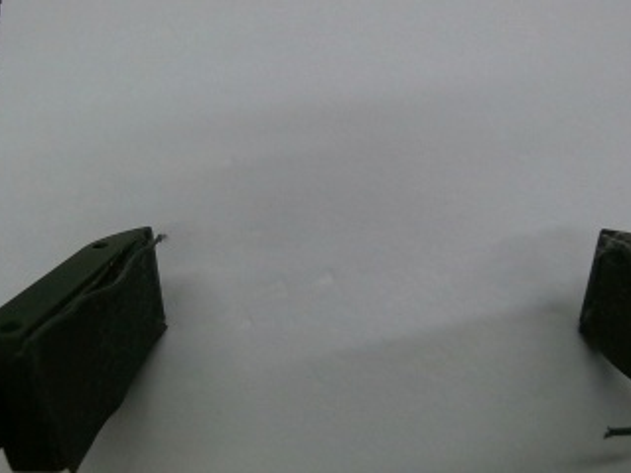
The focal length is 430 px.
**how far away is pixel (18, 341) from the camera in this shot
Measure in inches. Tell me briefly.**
It's 2.5in away.

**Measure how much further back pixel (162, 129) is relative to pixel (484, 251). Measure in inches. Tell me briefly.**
1.0in.

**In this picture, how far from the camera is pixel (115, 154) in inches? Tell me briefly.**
Pixel (115, 154) sits about 6.3in away.

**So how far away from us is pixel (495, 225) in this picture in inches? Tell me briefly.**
Its depth is about 5.7in.

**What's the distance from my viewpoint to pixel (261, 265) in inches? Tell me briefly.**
Estimated at 5.5in.

